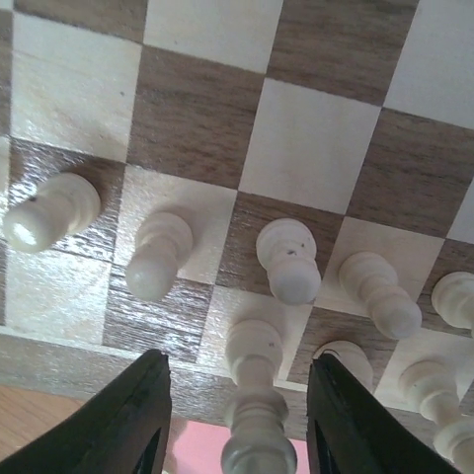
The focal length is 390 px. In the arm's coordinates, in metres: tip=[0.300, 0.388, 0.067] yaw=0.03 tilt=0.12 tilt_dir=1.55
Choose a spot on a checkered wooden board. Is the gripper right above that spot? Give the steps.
Checkered wooden board: pixel (388, 123)
Spot straight below the gripper: (242, 373)
Gap right in the image ≈ 0.037 m
Gap up in the image ≈ 0.058 m
Image right, in the arm's axes = (cos(yaw), sin(yaw)) = (cos(0.03), sin(0.03)) = (1.000, 0.030)
Image up, in the arm's axes = (-sin(yaw), cos(yaw)) = (-0.030, 1.000)
Move = gap right × image right + gap up × image up = 0.037 × (1.000, 0.030) + 0.058 × (-0.030, 1.000) = (0.035, 0.059) m
Goal = tip + move = (0.300, 0.388) + (0.035, 0.059) = (0.335, 0.447) m
Distance to move = √(0.035² + 0.059²) = 0.069 m
Lined up (within 0.02 m)? 0.069 ≥ 0.02, so no
